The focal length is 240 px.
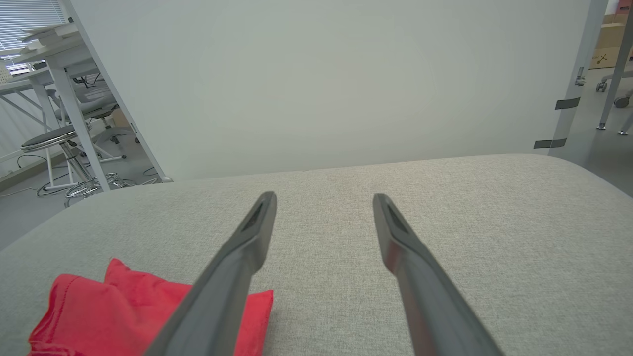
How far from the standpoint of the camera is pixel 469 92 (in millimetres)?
532

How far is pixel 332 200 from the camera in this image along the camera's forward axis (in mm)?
366

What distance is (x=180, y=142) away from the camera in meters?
0.810

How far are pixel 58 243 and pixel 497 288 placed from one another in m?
0.652

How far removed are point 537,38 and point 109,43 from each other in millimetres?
1046

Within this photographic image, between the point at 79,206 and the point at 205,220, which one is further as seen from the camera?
the point at 79,206

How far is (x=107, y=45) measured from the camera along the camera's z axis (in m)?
0.667

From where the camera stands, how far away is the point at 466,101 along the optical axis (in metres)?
0.541

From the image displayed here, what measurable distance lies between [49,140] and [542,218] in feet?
6.203

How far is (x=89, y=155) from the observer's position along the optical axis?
1.151 m

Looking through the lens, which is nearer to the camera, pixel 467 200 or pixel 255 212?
pixel 255 212

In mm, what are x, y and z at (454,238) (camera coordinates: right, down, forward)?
(154, 68, 265)

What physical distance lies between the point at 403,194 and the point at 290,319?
22.6cm

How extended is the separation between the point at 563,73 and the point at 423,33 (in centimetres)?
29.8

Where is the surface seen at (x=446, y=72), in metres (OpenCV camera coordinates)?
(0.286, -0.227, 0.520)

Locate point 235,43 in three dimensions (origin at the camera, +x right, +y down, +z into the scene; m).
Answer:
(-0.194, -0.328, 0.589)

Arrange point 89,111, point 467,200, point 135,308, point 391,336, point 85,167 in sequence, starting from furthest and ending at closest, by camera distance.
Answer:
point 89,111 → point 85,167 → point 467,200 → point 135,308 → point 391,336

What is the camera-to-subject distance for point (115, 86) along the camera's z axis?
74.4 centimetres

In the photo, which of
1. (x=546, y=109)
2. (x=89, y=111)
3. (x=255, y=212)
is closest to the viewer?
(x=255, y=212)

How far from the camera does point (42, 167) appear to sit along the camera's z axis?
222.8cm

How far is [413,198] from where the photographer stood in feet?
1.113

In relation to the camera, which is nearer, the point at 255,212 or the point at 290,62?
the point at 255,212

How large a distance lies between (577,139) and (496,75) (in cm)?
25.7
